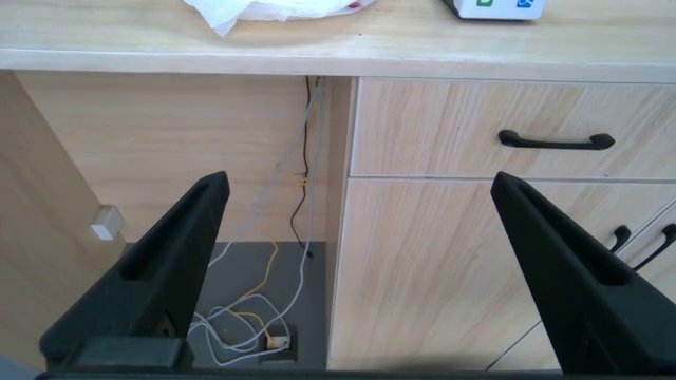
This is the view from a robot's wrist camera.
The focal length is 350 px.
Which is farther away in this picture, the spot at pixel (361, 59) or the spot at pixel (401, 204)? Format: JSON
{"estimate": "spot at pixel (401, 204)"}

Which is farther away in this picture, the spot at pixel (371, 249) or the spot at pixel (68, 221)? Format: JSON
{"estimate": "spot at pixel (68, 221)"}

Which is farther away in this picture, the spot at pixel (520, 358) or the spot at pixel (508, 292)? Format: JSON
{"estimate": "spot at pixel (520, 358)"}

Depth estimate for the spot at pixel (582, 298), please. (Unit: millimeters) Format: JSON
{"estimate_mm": 83}

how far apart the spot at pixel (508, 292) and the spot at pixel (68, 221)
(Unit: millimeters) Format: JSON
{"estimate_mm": 1167}

